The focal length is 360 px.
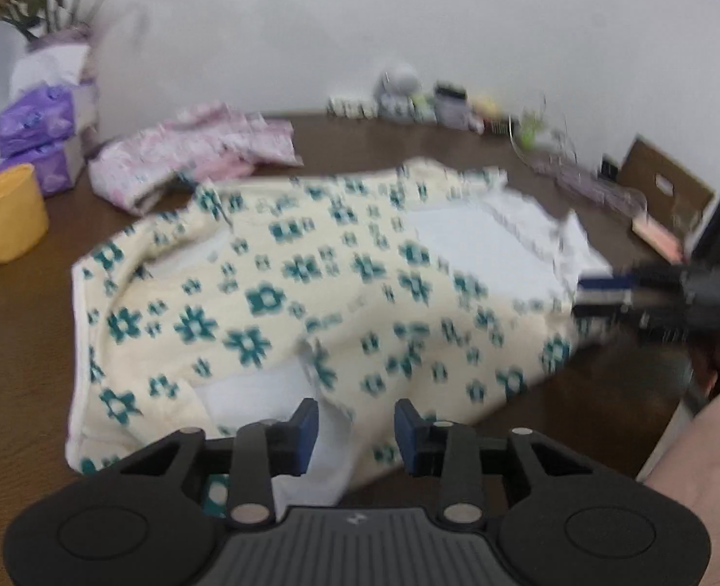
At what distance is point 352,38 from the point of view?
2.115 ft

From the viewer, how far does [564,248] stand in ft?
1.283

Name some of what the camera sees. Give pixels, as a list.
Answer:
- brown table (17, 369)
- cardboard box (664, 184)

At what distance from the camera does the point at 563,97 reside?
3.345ft

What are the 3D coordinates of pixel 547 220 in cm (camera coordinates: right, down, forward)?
(26.2, -10.5, 45.5)

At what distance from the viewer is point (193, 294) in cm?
25.7

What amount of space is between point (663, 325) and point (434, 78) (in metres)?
0.828

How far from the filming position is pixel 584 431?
221mm

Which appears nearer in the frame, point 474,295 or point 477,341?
point 477,341

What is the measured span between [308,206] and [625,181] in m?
1.339

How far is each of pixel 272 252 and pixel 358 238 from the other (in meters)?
0.085

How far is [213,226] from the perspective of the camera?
0.312 m

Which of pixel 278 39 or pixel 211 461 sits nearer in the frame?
pixel 211 461

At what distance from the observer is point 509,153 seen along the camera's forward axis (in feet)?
2.422

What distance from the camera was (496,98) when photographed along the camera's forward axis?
3.011 ft

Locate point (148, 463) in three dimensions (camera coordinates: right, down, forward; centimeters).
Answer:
(-5.4, 4.2, 7.4)

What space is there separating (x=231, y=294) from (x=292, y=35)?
24.23 inches

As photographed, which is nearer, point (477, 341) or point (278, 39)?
point (477, 341)
